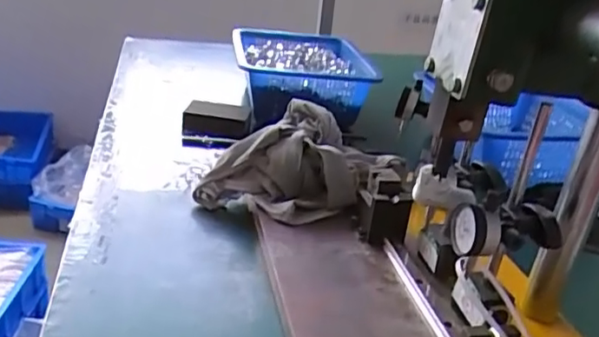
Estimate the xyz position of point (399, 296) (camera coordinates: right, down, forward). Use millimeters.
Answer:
(89, 114, 530)

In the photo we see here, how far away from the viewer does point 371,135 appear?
95.2cm

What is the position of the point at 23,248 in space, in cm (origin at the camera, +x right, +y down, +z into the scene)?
(-72.6, 21.1, 156.1)

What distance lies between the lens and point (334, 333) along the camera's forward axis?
1.538 ft

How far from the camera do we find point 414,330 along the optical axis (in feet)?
1.601

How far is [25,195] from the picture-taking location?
222.3cm

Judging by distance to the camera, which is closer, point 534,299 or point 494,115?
point 534,299

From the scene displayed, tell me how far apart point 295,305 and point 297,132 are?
0.824ft

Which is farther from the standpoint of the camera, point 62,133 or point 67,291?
point 62,133

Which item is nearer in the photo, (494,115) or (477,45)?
(477,45)

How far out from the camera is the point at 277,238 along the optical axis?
0.605 m

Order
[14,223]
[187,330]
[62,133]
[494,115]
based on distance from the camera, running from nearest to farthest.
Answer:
[187,330] < [494,115] < [14,223] < [62,133]

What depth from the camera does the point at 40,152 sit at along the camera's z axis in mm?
2587

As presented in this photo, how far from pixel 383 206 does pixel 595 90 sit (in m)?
0.244

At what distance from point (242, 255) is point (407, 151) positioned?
0.754 ft

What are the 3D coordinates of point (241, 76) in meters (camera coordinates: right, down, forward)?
(-0.108, -0.171, 1.112)

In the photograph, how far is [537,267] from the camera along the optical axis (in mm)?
503

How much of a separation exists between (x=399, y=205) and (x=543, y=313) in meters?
0.164

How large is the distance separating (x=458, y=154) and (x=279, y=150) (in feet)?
0.718

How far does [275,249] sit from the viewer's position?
58.7cm

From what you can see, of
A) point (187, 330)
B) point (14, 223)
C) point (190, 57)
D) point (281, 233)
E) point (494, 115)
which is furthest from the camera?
point (14, 223)

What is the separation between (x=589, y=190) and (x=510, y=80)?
0.488ft

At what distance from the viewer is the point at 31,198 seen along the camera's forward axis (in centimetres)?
218.7
